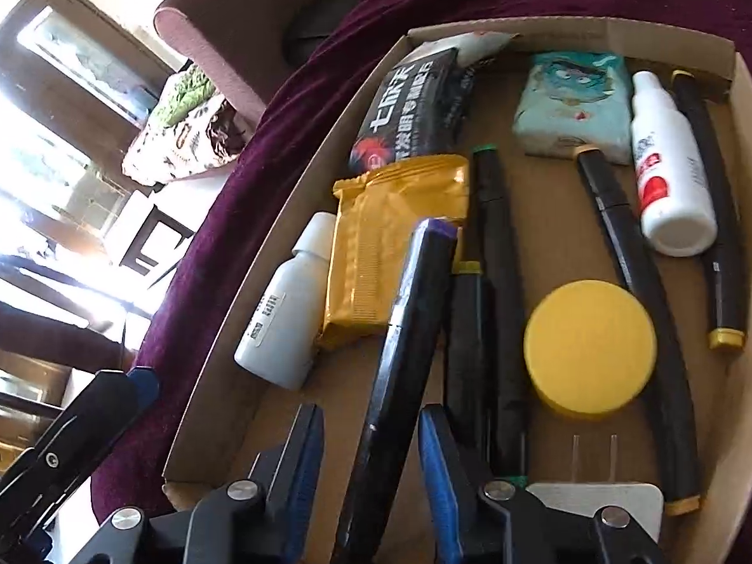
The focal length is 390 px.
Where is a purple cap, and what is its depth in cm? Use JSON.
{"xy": [401, 373], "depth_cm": 10.6}
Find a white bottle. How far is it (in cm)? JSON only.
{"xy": [287, 309], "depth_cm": 14.8}
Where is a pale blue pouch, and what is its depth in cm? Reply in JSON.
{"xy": [573, 106], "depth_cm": 13.1}
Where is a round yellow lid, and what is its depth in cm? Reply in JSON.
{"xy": [590, 347], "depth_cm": 9.4}
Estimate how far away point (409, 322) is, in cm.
10.8
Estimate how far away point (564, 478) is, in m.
0.104
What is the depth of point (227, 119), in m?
1.214
